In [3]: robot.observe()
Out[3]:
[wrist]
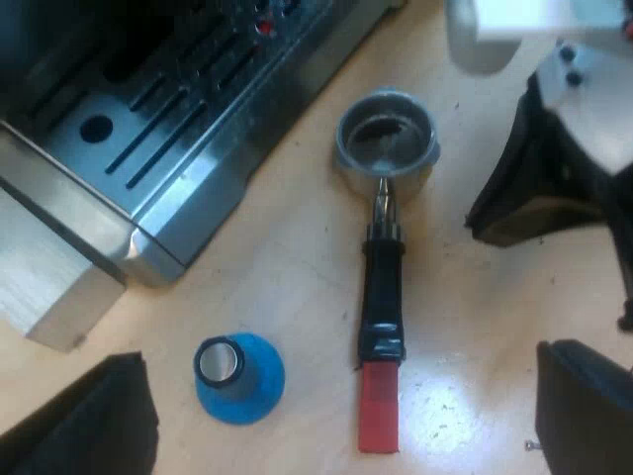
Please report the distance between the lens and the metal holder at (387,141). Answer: 37.5 cm.
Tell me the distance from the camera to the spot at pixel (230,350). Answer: 28.5 cm.
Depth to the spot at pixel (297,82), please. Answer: 36.0 cm.
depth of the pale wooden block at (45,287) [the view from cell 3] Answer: 31.9 cm.
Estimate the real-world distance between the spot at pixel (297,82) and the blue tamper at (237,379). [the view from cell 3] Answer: 18.1 cm.
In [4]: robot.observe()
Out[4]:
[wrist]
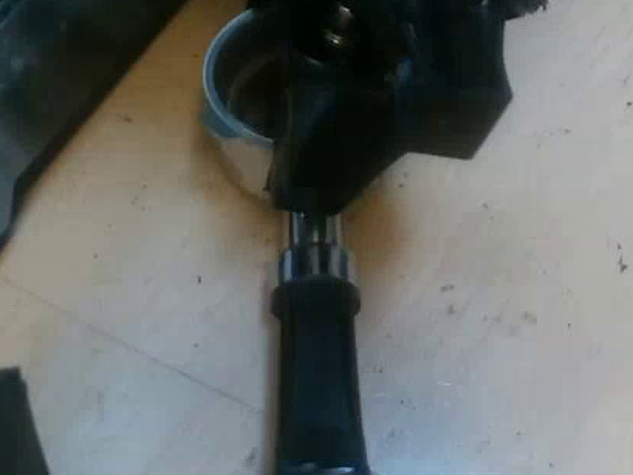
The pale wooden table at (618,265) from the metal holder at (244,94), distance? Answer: 12.9 cm.
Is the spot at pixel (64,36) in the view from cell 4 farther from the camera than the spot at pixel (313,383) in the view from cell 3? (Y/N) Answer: N.
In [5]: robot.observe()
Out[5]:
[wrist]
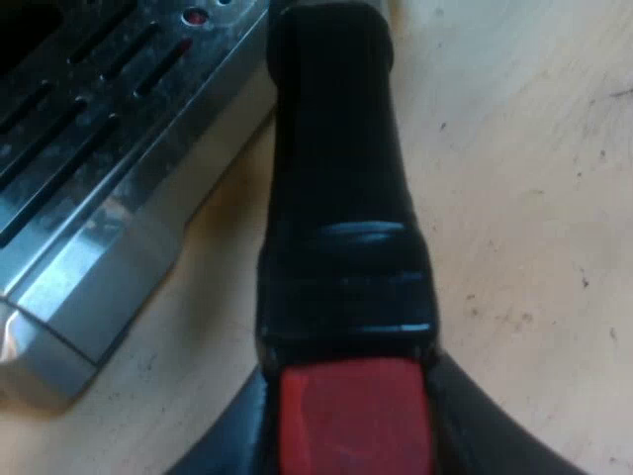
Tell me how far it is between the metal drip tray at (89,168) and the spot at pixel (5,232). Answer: 3.5 cm.
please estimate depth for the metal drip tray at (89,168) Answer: 21.7 cm.
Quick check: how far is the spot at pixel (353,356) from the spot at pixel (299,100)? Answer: 4.7 cm.
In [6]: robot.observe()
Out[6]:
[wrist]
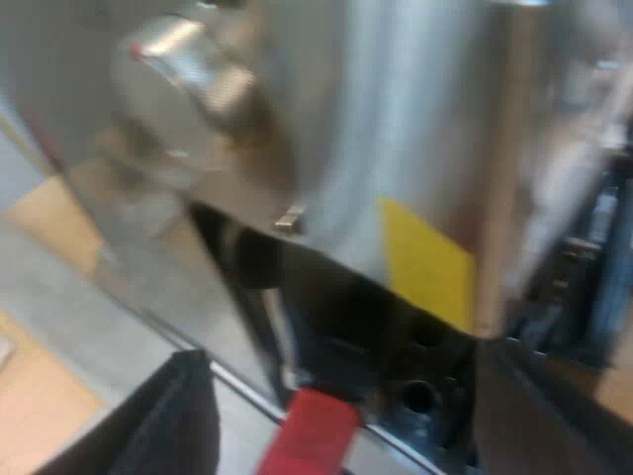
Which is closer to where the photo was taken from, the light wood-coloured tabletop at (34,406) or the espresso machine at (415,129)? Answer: The espresso machine.
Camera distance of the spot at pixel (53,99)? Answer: 23.8 cm.
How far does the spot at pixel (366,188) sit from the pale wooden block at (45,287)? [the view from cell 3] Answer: 18.5 cm.
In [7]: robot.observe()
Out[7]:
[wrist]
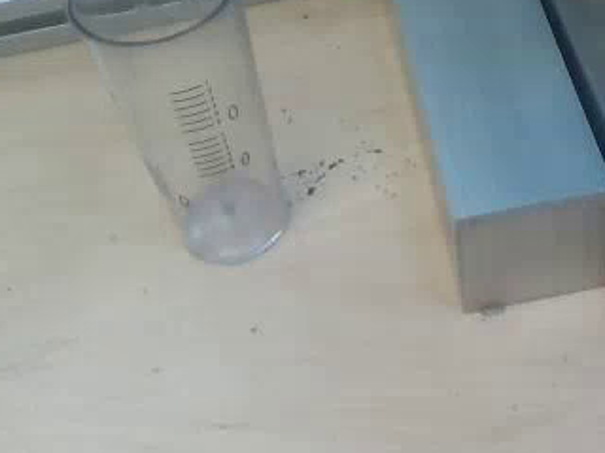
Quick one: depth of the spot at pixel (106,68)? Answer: 34.3 cm.
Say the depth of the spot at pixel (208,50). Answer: 33.7 cm.
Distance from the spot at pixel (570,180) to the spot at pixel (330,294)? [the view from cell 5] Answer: 26.0 cm.
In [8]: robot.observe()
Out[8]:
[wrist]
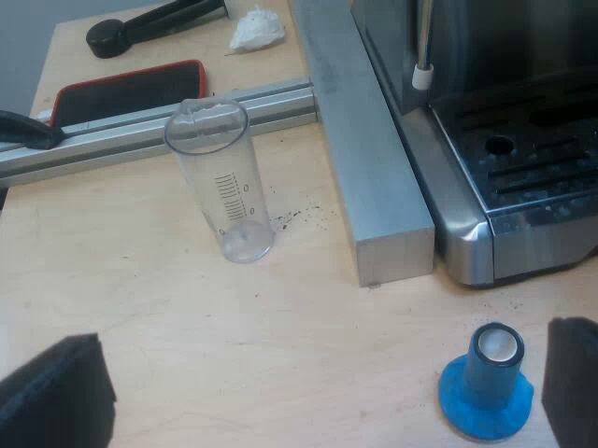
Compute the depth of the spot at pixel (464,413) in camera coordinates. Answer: 31.0 cm.
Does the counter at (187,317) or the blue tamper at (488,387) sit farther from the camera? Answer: The counter.
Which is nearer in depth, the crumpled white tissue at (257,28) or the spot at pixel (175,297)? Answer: The spot at pixel (175,297).
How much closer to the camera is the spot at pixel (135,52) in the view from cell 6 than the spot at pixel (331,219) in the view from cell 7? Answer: 28.5 cm.
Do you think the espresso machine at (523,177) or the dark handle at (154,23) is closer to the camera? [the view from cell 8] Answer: The espresso machine.
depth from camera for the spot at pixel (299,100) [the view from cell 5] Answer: 10.4 cm.
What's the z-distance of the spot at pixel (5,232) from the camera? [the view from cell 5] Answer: 20.2 cm.
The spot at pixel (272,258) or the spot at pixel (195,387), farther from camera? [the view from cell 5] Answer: The spot at pixel (195,387).
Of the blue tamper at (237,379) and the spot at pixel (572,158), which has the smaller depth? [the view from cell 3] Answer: The spot at pixel (572,158).
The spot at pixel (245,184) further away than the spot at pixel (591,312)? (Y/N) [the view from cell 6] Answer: N.
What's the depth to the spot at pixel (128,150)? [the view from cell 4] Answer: 30.5 cm.
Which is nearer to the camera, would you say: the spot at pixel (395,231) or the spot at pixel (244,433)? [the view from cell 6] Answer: The spot at pixel (395,231).
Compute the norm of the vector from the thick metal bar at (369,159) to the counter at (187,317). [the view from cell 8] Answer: 16.8 cm.
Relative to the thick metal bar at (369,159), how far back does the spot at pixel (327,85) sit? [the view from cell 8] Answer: 6.1 cm.
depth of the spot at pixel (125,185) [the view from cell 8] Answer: 48.9 cm.
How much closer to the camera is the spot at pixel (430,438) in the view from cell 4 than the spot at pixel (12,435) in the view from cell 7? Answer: 12.1 cm.
